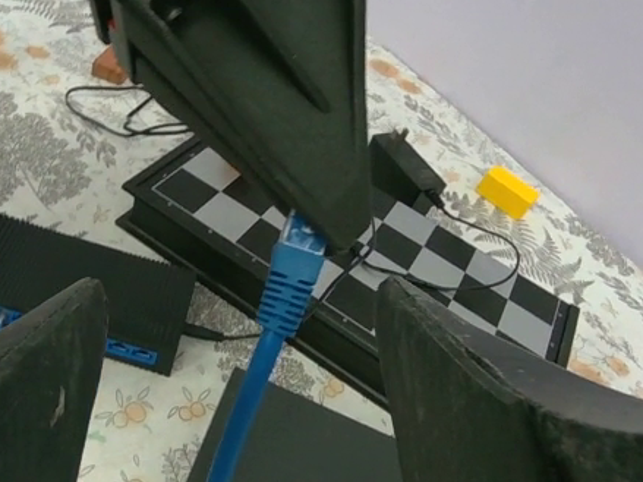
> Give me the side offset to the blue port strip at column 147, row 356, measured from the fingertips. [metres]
It's 0.055 metres to the left.
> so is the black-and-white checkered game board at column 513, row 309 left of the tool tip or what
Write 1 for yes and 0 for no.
0
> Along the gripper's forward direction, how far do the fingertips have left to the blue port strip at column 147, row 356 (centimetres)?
About 9.2 centimetres along the axis.
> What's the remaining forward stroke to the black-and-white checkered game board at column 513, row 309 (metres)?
0.158 metres more.
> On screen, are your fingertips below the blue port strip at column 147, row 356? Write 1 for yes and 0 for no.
0.
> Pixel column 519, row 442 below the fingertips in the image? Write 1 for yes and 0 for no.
1.
